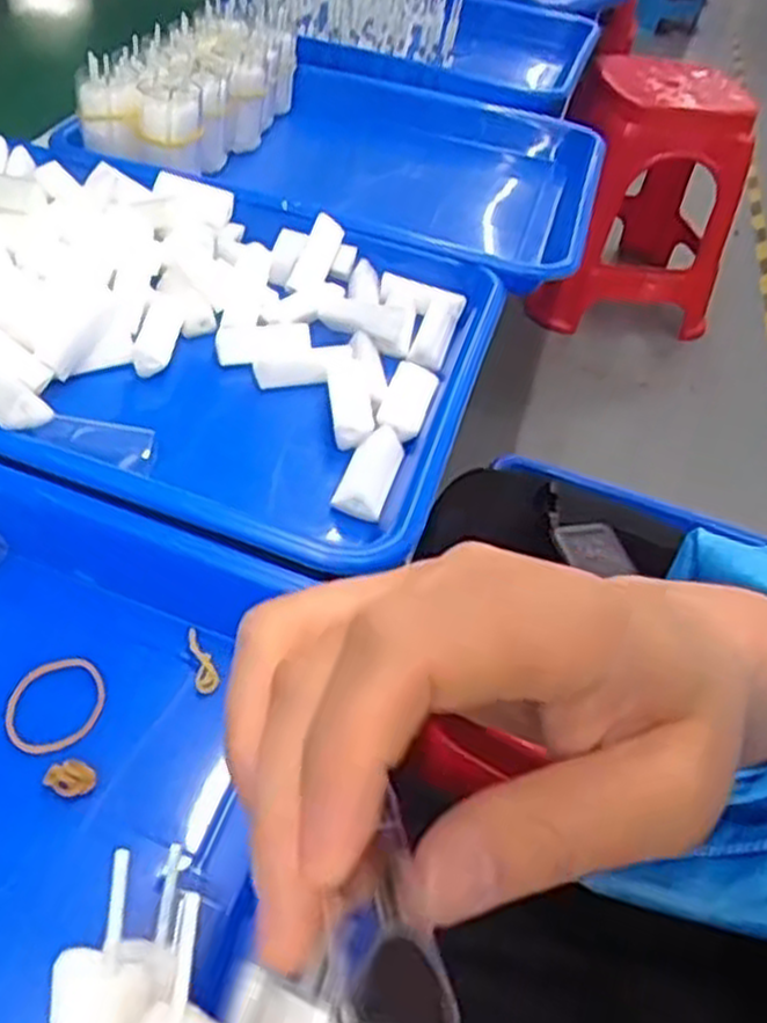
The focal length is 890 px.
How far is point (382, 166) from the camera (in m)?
0.59
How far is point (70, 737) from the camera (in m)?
0.28
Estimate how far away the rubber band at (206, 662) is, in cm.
30.6
